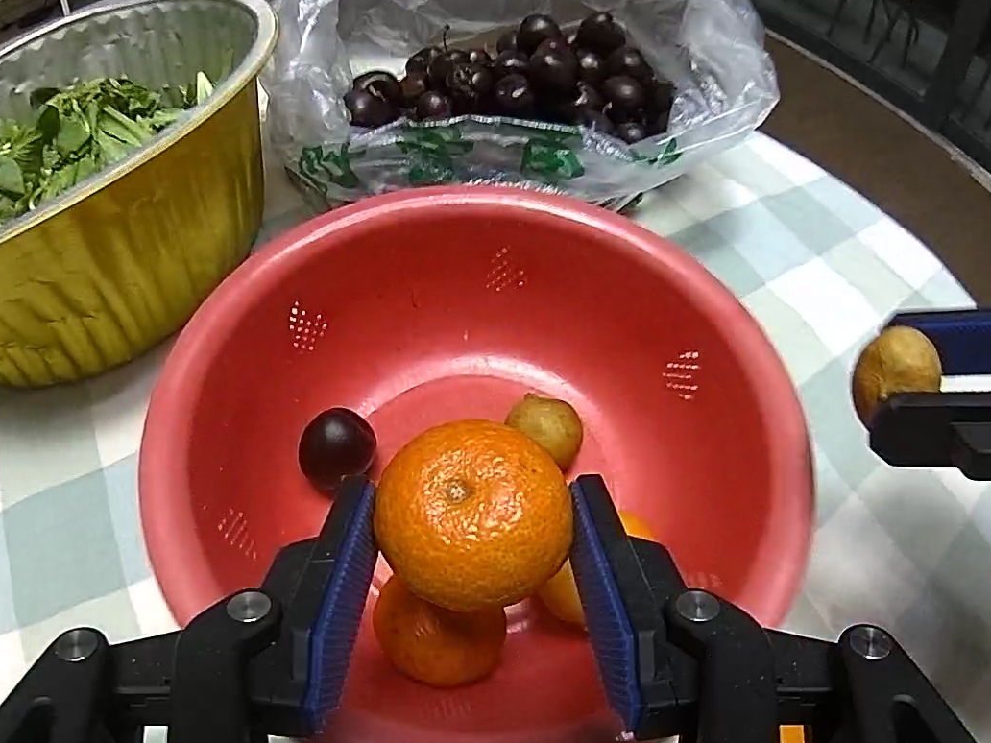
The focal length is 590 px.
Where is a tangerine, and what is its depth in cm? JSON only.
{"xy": [475, 517], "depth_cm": 10.3}
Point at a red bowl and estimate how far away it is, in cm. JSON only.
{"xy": [417, 310], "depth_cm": 23.4}
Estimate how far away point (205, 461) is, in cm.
15.9
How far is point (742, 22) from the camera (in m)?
0.245
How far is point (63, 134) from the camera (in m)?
0.244
